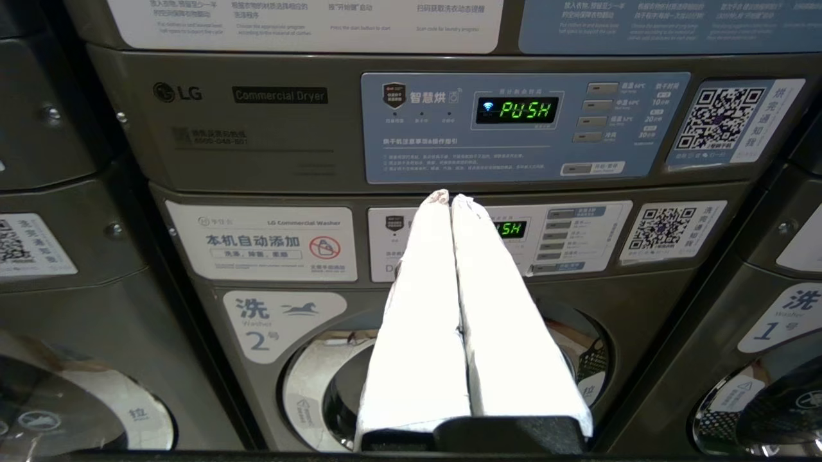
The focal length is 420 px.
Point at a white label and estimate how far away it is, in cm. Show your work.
Position in the image: (246, 242)
Edges: (180, 239), (353, 246)
Apparent span = sqrt((353 - 180)^2 + (246 - 239)^2) = 173 px
Actual span ≈ 18.5 cm
Depth = focal length * actual span / apparent span = 420 * 18.5 / 173 = 44.9 cm
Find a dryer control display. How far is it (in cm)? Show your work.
Position in the image: (458, 127)
Edges: (363, 128), (668, 128)
Apparent span = 668 - 363 = 305 px
Actual span ≈ 28.0 cm
Depth = focal length * actual span / apparent span = 420 * 28.0 / 305 = 38.6 cm
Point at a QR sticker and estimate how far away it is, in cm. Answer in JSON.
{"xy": [723, 108], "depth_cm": 38.8}
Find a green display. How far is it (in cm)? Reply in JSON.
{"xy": [512, 230], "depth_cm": 45.4}
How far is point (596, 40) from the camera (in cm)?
33.3
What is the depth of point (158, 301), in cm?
54.0
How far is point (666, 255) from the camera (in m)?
0.513
